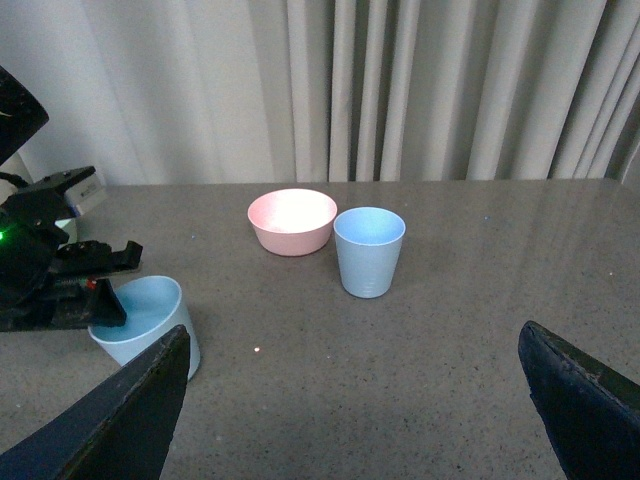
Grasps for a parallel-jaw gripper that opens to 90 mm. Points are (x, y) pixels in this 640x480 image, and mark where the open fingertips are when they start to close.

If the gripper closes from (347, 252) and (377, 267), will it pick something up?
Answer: No

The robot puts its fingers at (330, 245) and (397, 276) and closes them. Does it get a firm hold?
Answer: Yes

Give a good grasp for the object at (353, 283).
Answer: [[336, 266], [408, 257]]

